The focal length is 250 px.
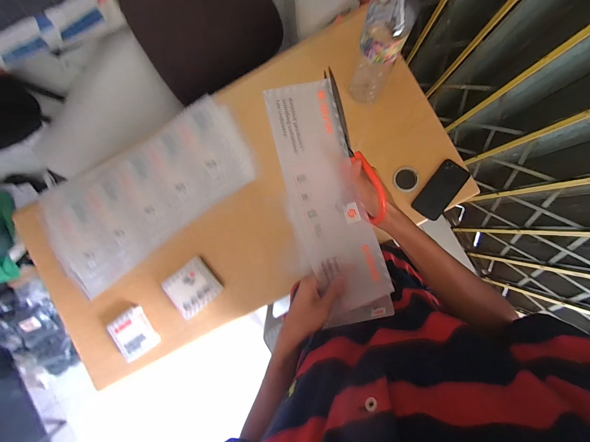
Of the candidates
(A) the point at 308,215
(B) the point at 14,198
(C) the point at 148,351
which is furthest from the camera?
(B) the point at 14,198

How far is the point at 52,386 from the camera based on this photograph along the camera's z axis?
144.7cm

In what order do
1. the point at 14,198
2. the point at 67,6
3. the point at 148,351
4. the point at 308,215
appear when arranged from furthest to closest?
the point at 14,198, the point at 148,351, the point at 67,6, the point at 308,215

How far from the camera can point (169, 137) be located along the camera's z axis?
71.0 cm

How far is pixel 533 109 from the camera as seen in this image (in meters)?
0.707

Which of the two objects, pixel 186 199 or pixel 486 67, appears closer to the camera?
pixel 186 199

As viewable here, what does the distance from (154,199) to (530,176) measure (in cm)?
117.0

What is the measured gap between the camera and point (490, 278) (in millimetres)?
1356

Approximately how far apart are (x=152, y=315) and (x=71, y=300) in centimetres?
25.8

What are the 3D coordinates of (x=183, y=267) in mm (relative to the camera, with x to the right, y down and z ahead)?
(-303, 127, 681)

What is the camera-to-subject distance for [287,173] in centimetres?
33.2

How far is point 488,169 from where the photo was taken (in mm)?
952

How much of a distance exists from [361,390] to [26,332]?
6.287 ft

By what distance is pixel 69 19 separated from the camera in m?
0.562

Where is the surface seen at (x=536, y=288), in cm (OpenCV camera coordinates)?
(101.0, 28.1, 104.8)

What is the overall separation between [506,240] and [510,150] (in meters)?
0.400

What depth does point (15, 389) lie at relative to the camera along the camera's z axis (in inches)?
57.01

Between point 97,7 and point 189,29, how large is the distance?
20.7 cm

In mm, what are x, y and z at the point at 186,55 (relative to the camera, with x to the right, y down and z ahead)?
(-319, -486, 733)

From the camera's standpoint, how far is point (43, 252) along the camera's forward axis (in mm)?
736

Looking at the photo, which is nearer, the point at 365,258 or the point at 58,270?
the point at 365,258

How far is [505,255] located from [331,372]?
1.217 m

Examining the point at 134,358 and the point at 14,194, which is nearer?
the point at 134,358
